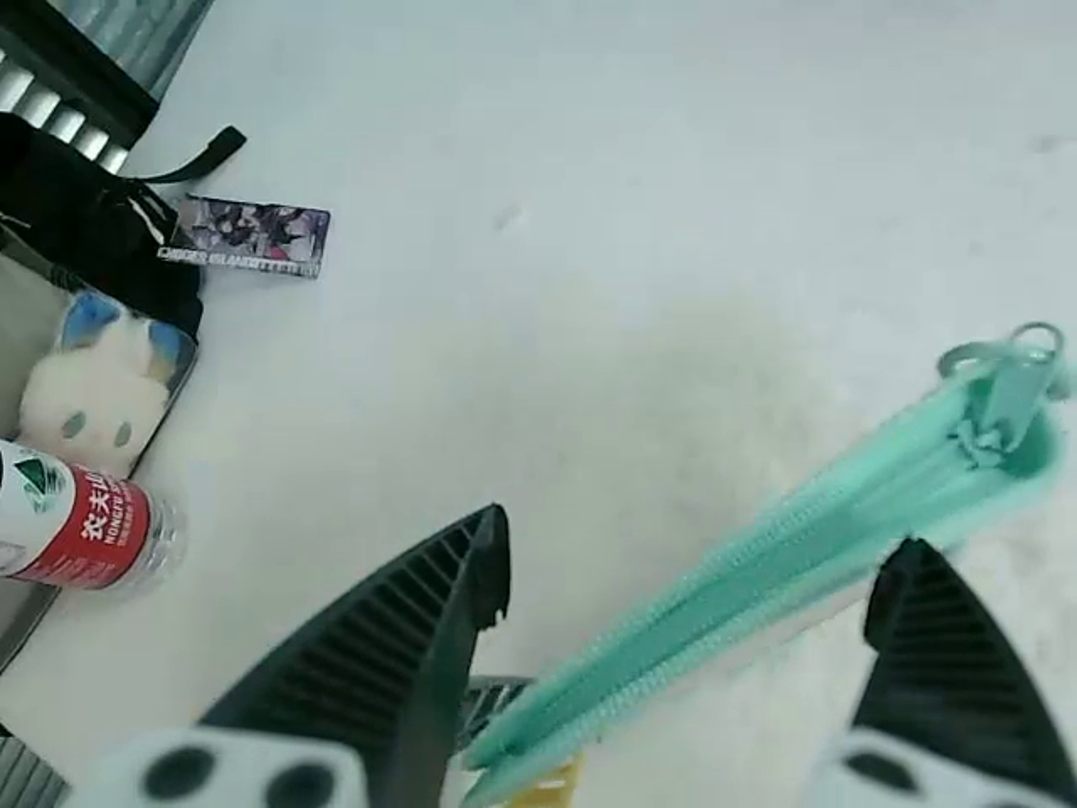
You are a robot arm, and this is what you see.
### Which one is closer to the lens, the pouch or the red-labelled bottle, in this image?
The pouch.

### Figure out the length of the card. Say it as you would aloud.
Ten centimetres.

